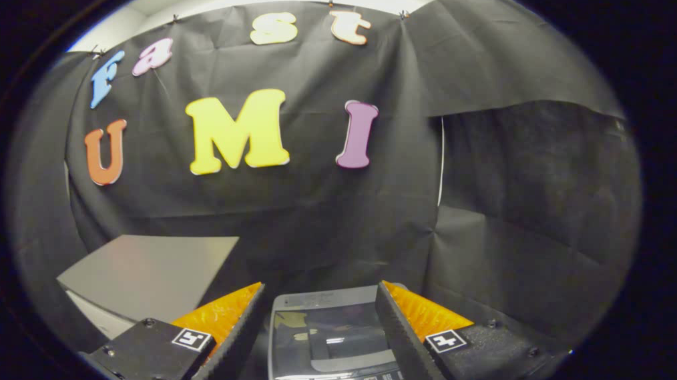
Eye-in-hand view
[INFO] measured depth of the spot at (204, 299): 20.8 cm
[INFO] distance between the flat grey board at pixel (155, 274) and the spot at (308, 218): 61.5 cm
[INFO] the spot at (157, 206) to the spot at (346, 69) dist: 96.6 cm
